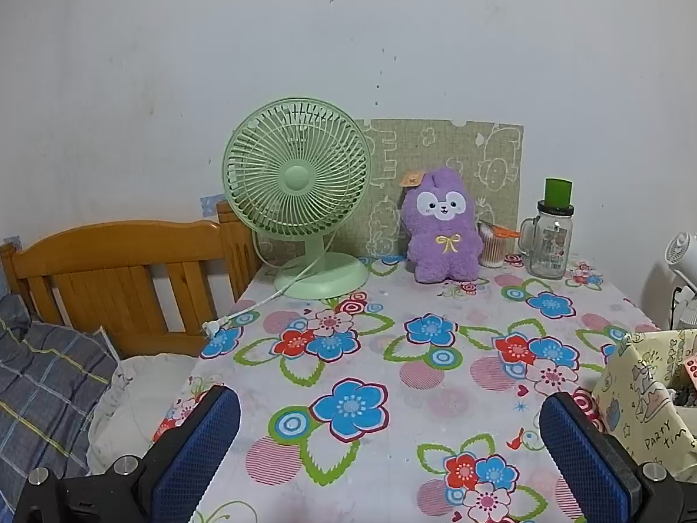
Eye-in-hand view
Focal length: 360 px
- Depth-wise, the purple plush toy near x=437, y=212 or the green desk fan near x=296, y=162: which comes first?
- The green desk fan
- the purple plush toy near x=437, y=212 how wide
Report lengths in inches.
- 5 in
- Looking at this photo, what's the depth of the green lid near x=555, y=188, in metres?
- 0.59 m
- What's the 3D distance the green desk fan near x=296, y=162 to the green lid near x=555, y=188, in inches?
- 17 in
